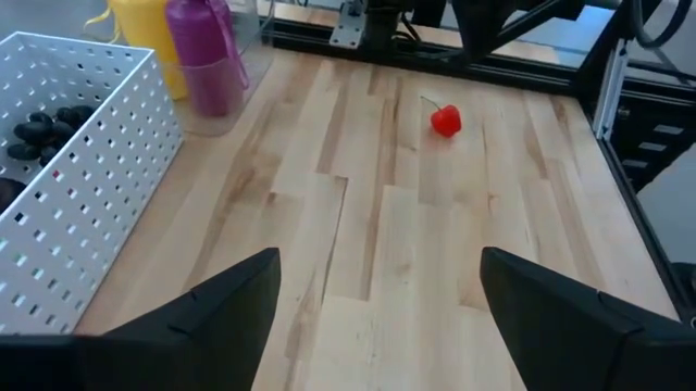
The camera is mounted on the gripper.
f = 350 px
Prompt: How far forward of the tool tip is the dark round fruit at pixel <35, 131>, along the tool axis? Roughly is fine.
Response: 10 in

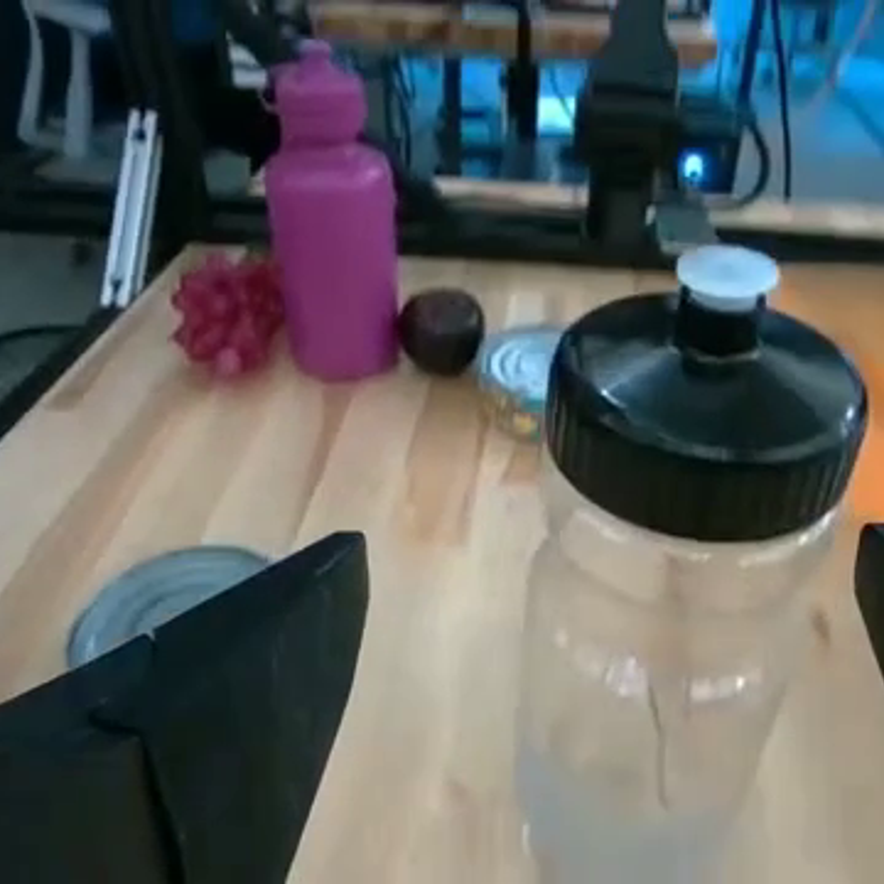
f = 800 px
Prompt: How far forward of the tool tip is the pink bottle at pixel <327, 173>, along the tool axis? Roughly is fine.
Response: 15 in

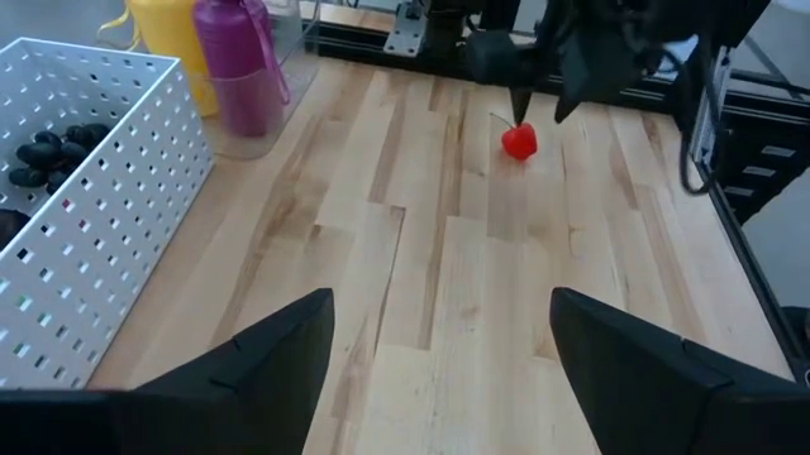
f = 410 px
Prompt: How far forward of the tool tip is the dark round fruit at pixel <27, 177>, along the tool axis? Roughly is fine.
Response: 10 in

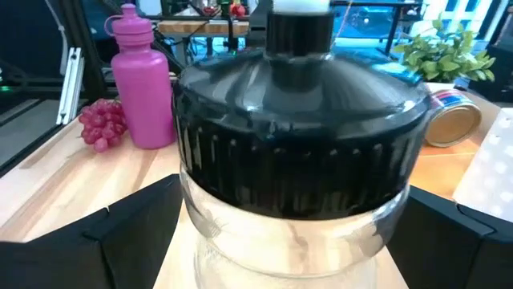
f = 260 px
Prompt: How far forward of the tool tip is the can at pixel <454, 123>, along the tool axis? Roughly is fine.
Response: 11 in

